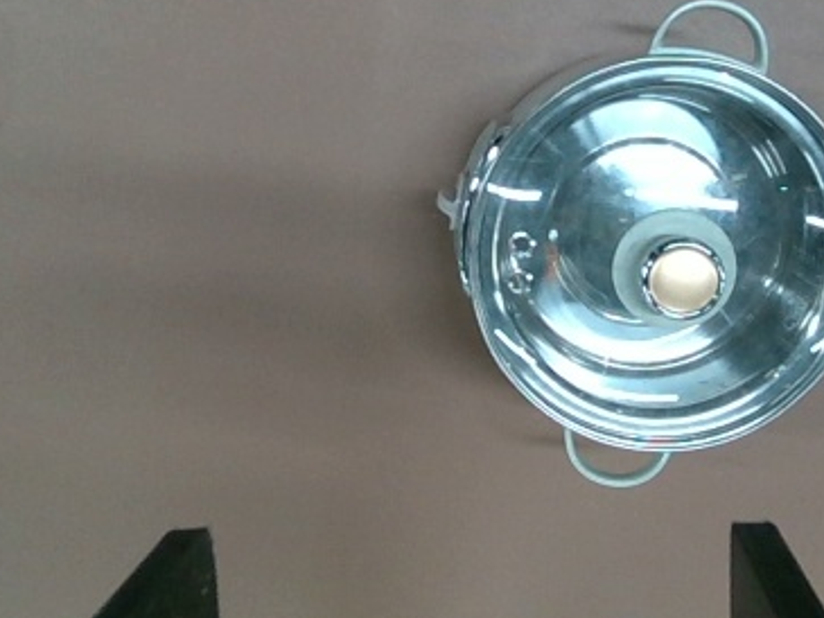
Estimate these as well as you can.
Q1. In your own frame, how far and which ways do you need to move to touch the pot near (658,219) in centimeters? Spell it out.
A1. Right eight centimetres, up two centimetres, forward thirty-three centimetres.

